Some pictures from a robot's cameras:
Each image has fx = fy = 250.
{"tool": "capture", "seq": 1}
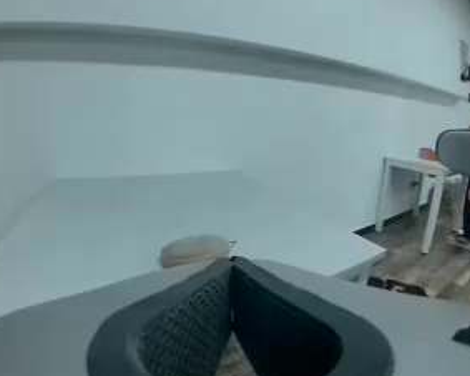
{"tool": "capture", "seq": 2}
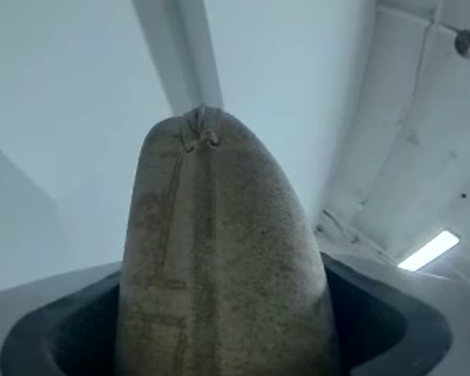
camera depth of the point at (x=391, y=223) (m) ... 3.6
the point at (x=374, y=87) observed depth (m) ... 2.2
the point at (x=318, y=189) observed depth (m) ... 3.3
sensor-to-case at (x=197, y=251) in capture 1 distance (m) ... 0.7
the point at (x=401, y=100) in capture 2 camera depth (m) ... 2.1
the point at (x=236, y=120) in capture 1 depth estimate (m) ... 1.6
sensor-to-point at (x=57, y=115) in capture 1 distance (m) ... 1.1
